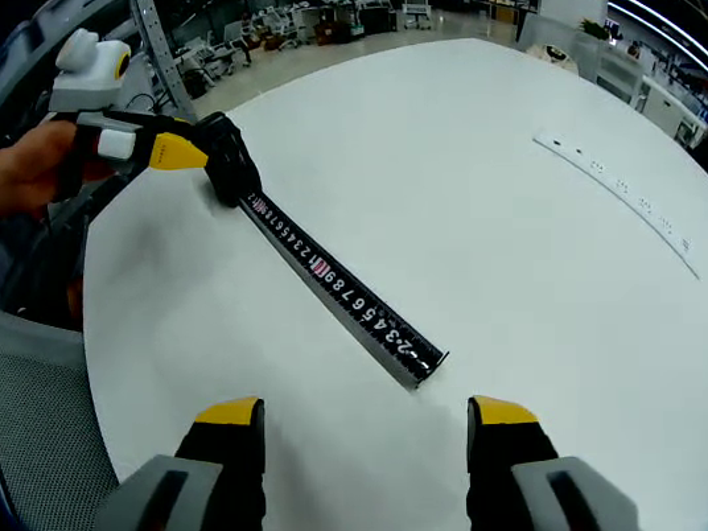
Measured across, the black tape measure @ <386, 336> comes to three centimetres.
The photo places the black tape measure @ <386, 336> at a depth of sixteen centimetres.
